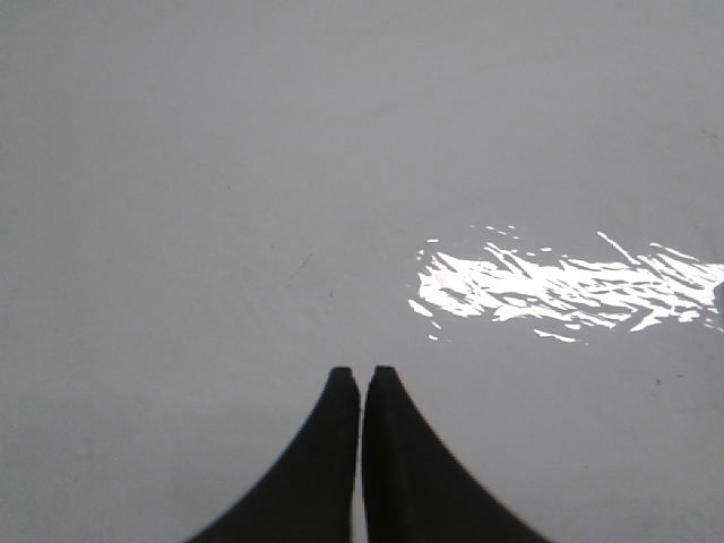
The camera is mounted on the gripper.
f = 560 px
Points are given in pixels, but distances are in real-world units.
The straight-line distance between the spot at pixel <46, 428> and the spot at pixel <580, 277> is 0.234 metres.
The distance of the spot at pixel <112, 91> from the spot at pixel <264, 285> is about 0.150 metres.
Looking through the camera, the spot at pixel <552, 473> is about 0.214 metres away.
Of the spot at pixel <580, 277> and the spot at pixel <112, 91>, the one farther from the camera is the spot at pixel <112, 91>.
